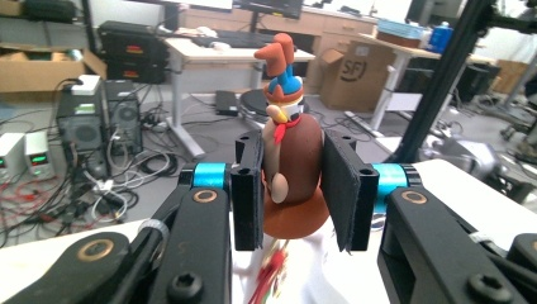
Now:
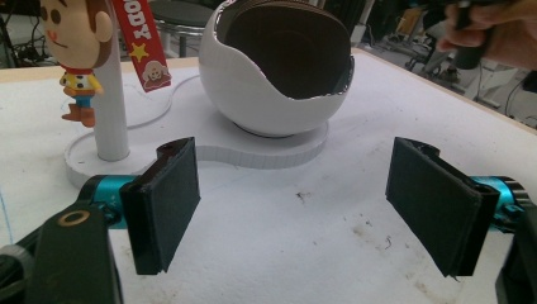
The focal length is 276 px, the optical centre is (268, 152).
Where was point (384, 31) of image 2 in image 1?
[473, 93]
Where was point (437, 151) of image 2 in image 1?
on the gripper
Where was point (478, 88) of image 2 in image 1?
out of view
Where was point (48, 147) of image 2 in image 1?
out of view
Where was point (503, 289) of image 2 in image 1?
on the gripper
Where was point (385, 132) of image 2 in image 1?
out of view
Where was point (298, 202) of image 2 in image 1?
out of view
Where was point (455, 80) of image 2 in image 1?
out of view
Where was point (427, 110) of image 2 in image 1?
hidden
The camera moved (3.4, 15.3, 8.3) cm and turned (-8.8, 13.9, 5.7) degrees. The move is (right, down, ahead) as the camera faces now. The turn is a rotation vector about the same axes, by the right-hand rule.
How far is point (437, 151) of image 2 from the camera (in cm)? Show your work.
Same point in image 1: it moves with the camera, so can't triangulate
Depth ~ 9.1 cm
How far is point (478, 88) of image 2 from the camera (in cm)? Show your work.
Same point in image 1: out of view, so can't triangulate
Depth ~ 268.8 cm
